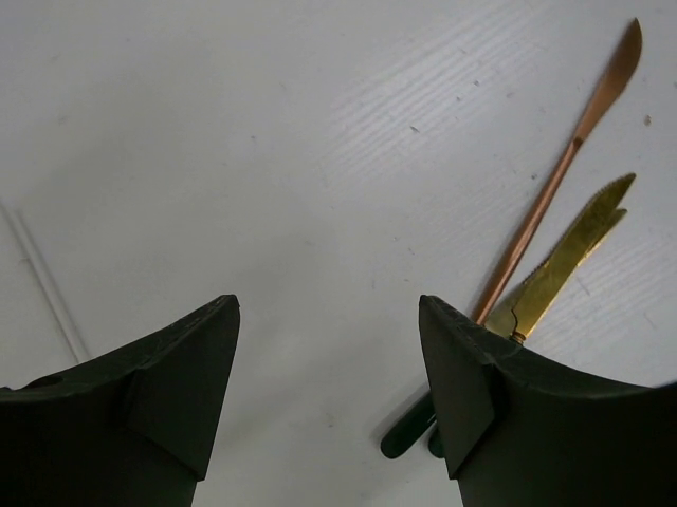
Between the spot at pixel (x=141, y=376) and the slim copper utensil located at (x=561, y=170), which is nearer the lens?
The spot at pixel (x=141, y=376).

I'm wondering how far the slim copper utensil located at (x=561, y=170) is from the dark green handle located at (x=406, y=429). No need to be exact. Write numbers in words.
Seventeen centimetres.

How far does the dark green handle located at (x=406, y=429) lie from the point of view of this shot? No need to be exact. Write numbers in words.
Twenty-four centimetres.

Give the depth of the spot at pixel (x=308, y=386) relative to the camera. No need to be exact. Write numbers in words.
Twenty-four centimetres.

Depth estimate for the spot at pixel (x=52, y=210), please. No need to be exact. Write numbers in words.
Twenty-four centimetres.

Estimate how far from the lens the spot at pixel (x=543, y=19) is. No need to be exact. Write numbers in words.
Twenty-three centimetres.

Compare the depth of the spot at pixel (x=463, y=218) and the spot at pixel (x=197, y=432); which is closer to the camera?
The spot at pixel (x=197, y=432).

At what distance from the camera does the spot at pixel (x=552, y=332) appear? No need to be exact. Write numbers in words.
Twenty-four centimetres.

